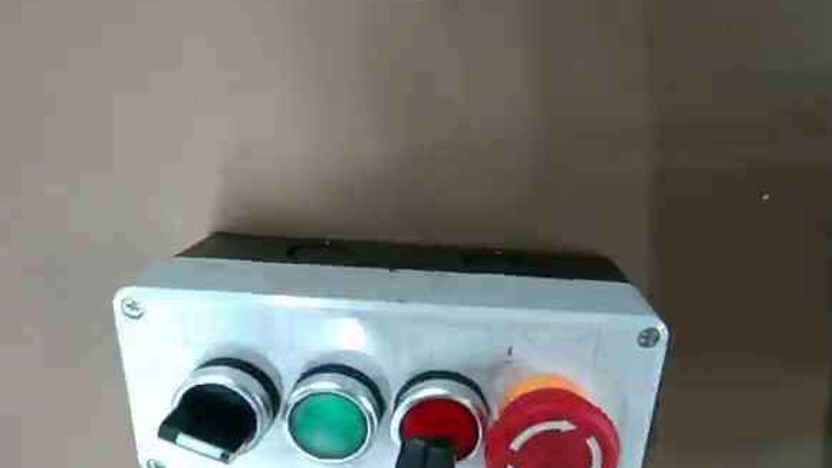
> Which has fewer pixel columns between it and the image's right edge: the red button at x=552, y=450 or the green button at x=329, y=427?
The red button.
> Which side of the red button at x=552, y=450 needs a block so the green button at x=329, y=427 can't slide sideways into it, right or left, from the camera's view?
Left.
